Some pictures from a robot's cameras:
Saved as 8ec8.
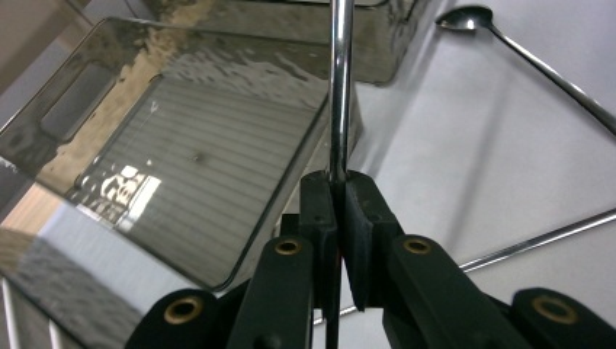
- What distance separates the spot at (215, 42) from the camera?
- around 24.5 centimetres
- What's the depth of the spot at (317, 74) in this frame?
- around 21.9 centimetres
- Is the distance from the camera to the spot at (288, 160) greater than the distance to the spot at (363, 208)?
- yes
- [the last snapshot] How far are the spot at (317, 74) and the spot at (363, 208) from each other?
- around 16.0 centimetres
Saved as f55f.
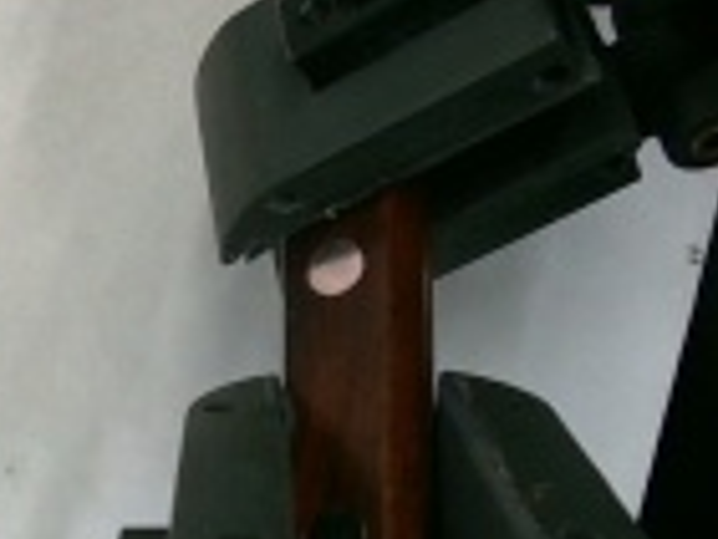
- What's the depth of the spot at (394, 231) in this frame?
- around 9.6 centimetres
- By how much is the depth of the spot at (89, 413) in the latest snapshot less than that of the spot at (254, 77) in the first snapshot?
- 12.9 centimetres
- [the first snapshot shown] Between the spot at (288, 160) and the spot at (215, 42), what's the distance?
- around 10.8 centimetres
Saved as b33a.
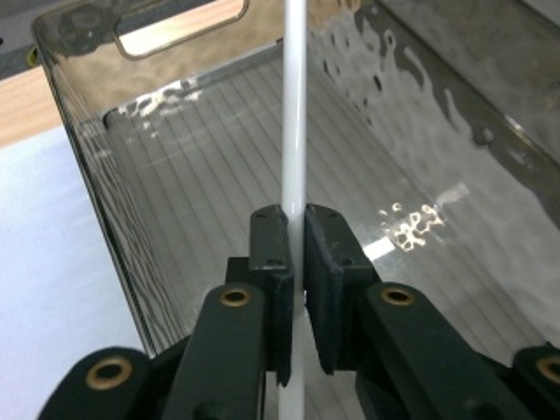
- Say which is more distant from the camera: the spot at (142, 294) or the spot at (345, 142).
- the spot at (345, 142)
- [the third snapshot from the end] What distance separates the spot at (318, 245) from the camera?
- around 7.5 centimetres
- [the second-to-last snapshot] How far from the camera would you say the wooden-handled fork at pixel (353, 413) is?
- around 8.8 centimetres
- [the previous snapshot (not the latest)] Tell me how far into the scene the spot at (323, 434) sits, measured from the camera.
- around 8.9 centimetres
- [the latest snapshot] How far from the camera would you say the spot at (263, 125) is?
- around 24.1 centimetres
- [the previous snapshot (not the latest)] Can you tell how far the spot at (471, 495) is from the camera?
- around 8.0 centimetres
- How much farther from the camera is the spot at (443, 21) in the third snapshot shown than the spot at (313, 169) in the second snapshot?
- 12.3 centimetres
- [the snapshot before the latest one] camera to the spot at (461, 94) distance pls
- around 9.1 centimetres
